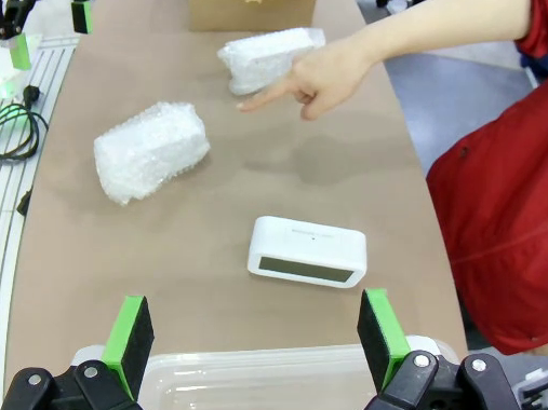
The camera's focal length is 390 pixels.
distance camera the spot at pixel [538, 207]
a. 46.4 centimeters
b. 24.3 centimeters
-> a
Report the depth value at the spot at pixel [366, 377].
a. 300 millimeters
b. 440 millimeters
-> b
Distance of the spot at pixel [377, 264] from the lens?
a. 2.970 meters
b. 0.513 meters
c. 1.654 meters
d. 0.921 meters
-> b
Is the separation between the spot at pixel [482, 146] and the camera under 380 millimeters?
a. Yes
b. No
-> b
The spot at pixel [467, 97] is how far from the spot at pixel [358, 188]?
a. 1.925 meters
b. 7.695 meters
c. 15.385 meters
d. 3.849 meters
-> a
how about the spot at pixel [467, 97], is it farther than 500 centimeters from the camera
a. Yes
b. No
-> b
